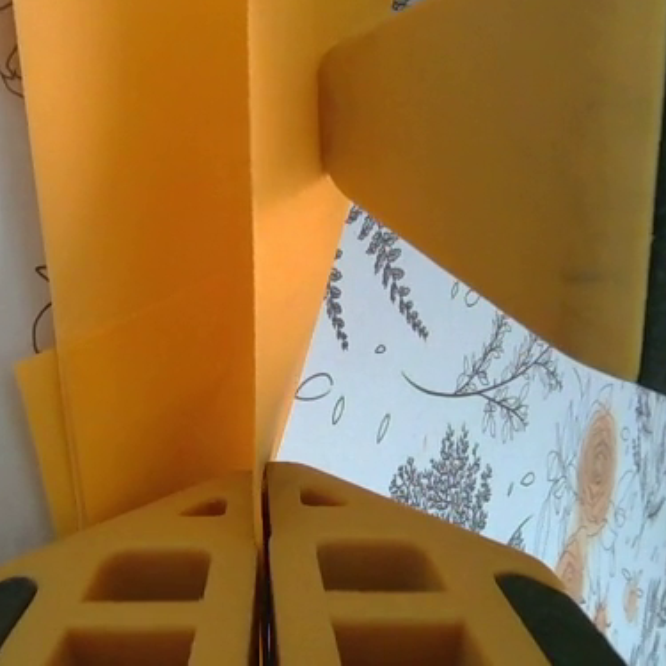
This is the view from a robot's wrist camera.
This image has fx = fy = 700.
the paper at (150, 171) left/right of gripper: left
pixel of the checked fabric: Can't see any checked fabric
